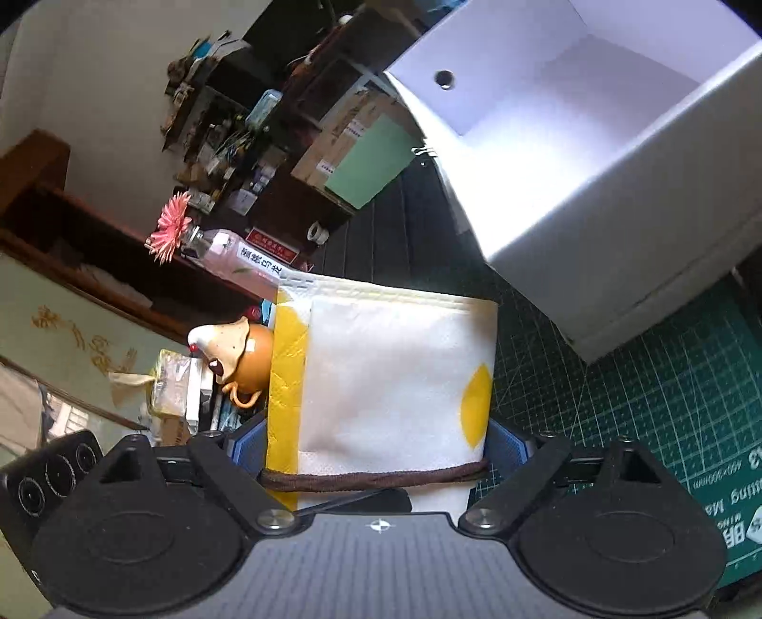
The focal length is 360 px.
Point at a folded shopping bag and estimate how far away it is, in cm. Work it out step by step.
Pixel: (390, 376)
Edges: (270, 378), (491, 394)
Apparent span = √((491 − 270)² + (394 − 378)²) = 222 px
True span ≈ 7.4 cm
Distance from the camera = focal length × true span ÷ apparent span = 360 × 7.4 ÷ 222 = 12.0 cm
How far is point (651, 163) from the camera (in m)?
0.074
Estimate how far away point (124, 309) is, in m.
1.722
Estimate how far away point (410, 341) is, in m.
0.111
